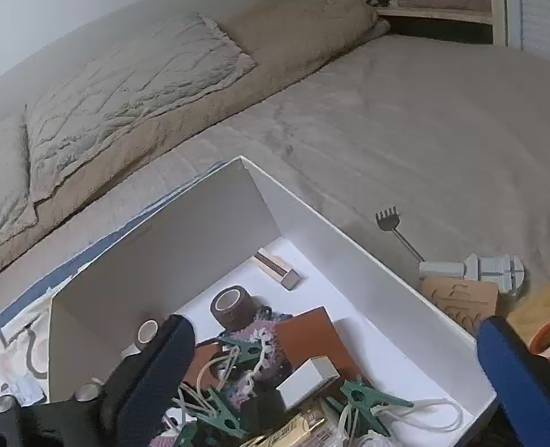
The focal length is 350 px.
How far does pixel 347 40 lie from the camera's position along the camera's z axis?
941 mm

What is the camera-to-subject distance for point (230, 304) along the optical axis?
1.073 feet

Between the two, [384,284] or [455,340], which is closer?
[455,340]

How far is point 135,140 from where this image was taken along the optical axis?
2.610ft

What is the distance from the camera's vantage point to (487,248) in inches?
12.77

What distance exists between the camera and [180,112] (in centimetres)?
81.8

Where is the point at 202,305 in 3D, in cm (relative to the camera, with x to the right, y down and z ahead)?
(-8.4, 9.1, 38.3)

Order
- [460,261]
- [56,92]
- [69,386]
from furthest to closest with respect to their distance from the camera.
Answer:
[56,92]
[460,261]
[69,386]

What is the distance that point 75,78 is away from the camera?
82.1 cm

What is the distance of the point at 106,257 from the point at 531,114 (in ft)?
2.217

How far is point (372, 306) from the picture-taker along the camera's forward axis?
0.253 m

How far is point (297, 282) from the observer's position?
0.353 meters

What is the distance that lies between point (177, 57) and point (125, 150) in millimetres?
292

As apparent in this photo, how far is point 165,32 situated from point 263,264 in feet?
2.815

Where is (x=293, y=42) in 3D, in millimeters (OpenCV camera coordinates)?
(36, -522, 915)

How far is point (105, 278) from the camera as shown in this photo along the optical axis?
33.5 cm

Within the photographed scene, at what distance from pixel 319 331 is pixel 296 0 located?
1168 mm

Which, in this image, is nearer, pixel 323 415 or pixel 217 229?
pixel 323 415

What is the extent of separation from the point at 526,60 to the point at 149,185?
0.912 meters

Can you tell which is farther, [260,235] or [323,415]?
[260,235]

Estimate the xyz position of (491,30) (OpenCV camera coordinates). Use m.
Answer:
(0.578, -0.551, 0.723)

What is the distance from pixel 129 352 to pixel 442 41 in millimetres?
1052

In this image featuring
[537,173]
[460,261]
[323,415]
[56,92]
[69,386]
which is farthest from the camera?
[56,92]
